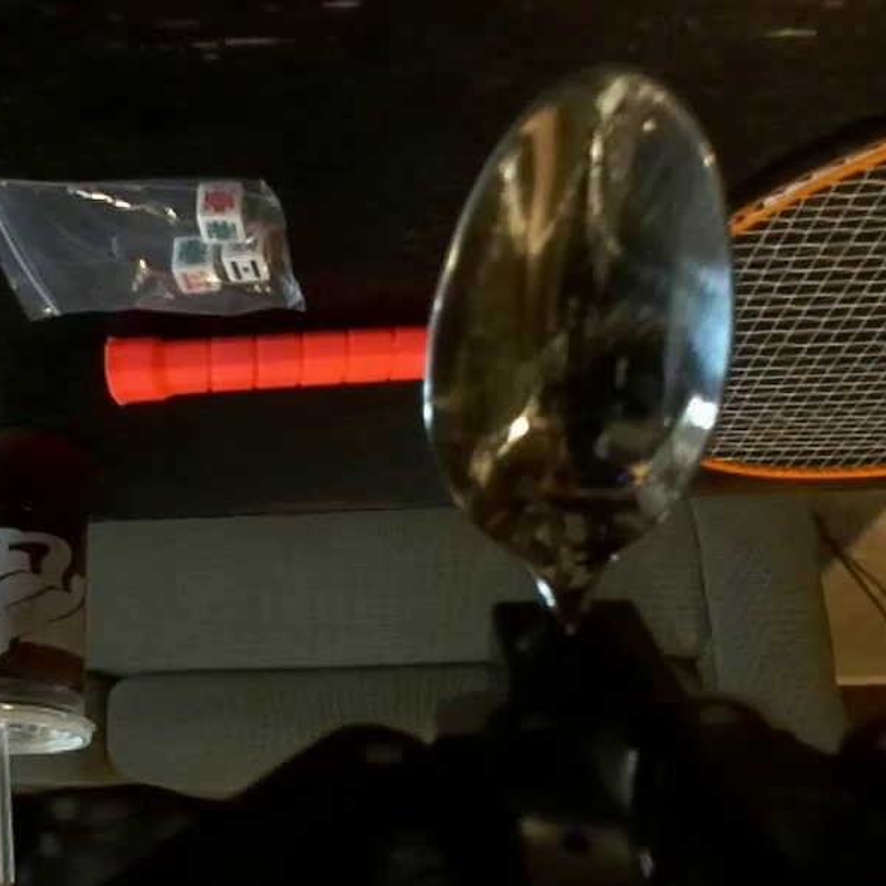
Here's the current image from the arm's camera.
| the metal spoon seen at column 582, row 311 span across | 0.042 metres |
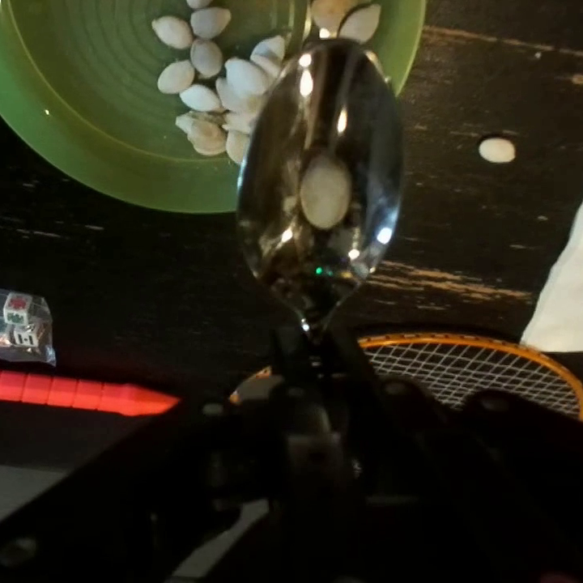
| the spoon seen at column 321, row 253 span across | 0.040 metres |
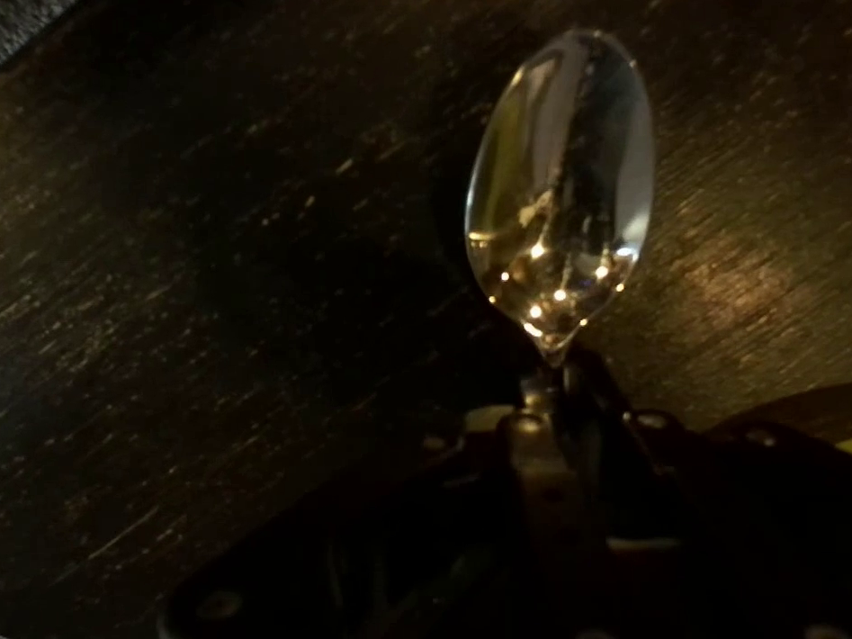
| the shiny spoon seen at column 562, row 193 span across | 0.042 metres |
